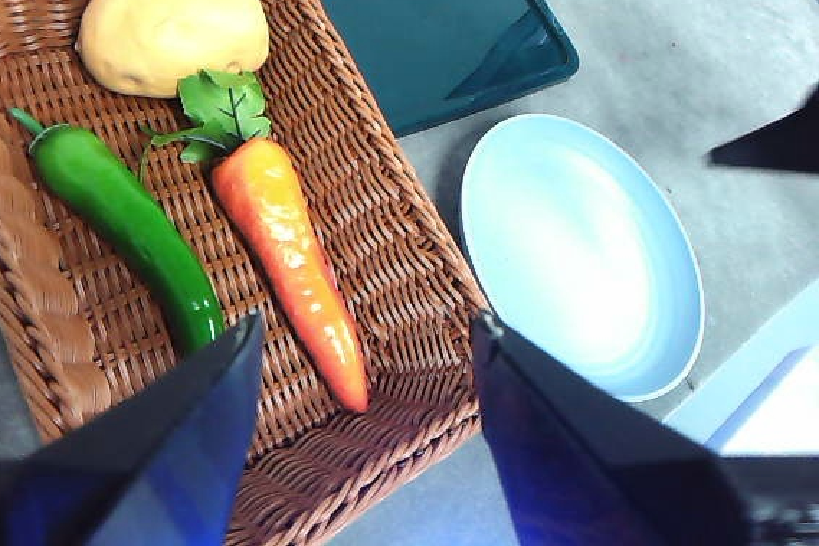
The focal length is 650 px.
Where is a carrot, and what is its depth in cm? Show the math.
Position in the image: (288, 265)
Edges: (237, 149), (367, 372)
Span in the image = sqrt((367 - 237)**2 + (372 - 149)**2) = 258 px
Physical span ~ 12.5 cm
Depth = focal length * physical span / span in the image = 650 * 12.5 / 258 = 31.5 cm
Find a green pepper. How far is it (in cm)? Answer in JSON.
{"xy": [130, 222], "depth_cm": 28.2}
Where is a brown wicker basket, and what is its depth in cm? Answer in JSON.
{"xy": [387, 216], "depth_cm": 33.6}
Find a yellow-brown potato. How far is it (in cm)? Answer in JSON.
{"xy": [173, 28], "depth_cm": 30.3}
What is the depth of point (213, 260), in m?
0.320
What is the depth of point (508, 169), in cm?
45.3
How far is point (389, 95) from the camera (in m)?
0.434
